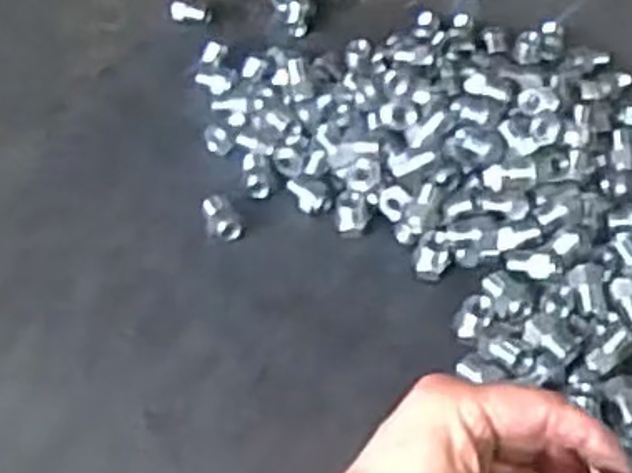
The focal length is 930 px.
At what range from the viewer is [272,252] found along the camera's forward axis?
24.60 inches

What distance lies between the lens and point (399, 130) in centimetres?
63.1

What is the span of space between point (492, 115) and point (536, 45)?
12.4cm

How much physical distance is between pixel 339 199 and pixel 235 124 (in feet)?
0.36

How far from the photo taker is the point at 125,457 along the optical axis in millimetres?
550

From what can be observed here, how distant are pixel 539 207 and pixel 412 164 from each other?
8.8 cm

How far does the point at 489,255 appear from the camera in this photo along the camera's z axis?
1.935 ft

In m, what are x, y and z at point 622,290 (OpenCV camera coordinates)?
(0.185, 0.031, 0.566)

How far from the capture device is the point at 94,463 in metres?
0.54

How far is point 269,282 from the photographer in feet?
2.03

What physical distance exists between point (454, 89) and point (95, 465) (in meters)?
0.33

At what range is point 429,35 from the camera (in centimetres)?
74.1

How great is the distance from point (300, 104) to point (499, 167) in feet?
0.50

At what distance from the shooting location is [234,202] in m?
0.64

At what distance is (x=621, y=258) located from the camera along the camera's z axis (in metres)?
0.58

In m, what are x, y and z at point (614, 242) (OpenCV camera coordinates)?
(0.188, 0.002, 0.589)

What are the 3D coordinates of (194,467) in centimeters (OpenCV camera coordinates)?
(-7.0, 13.2, 55.5)

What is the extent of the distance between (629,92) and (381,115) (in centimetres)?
20.9
